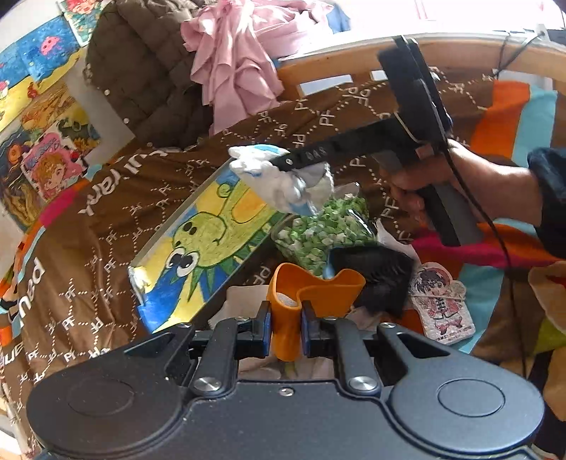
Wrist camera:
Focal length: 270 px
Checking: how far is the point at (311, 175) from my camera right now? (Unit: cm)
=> 24.8 centimetres
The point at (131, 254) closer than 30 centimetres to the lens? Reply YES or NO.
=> NO
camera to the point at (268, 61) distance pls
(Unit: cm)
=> 53.5 centimetres
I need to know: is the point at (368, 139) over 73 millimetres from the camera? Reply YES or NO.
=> YES
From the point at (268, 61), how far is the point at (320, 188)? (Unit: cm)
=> 45.6 centimetres
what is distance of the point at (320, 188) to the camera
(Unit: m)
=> 0.261 metres
